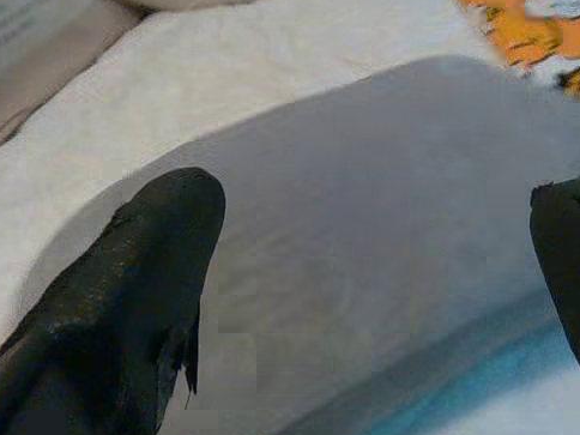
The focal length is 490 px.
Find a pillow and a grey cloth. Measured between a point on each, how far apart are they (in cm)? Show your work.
Pillow: at (30, 23), depth ~ 86.8 cm
Grey cloth: at (374, 269), depth ~ 23.4 cm
Difference across the image ~ 63.6 cm
Depth difference = 86.8 - 23.4 = 63.4 cm
Total distance = sqrt(difference across the image**2 + depth difference**2) = sqrt(63.6**2 + 63.4**2) = 89.8 cm
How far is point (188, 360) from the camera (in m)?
0.086
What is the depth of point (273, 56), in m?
0.812
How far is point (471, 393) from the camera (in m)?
0.308
